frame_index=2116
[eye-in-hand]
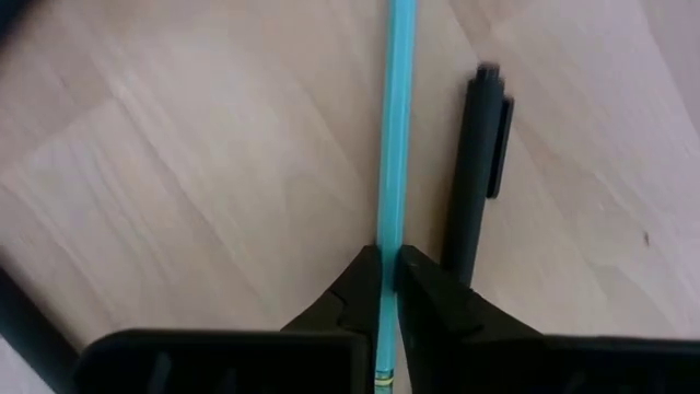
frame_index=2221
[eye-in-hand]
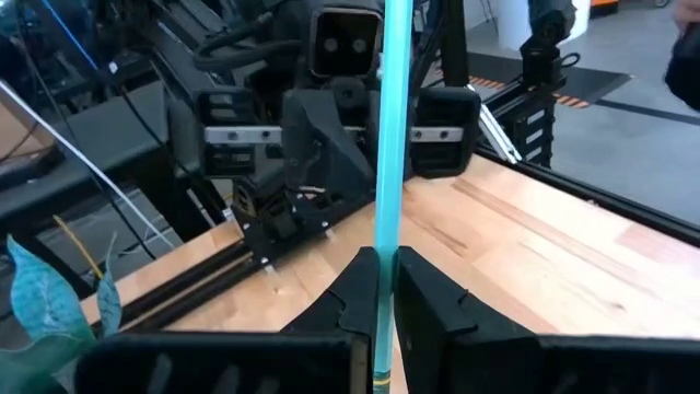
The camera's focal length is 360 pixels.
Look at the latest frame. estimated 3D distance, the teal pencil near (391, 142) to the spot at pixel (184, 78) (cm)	40.7
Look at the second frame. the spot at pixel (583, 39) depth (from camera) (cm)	283.9
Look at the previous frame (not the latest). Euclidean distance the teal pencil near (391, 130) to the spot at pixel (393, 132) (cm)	0.1
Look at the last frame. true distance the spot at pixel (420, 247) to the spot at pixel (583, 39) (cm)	324.1
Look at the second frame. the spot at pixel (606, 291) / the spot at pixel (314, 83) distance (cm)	37.1
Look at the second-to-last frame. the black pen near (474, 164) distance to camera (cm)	10.0
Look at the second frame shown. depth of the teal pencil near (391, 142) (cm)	10.1
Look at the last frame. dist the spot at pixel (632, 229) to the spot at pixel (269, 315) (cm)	47.1
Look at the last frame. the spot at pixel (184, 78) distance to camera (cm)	42.2
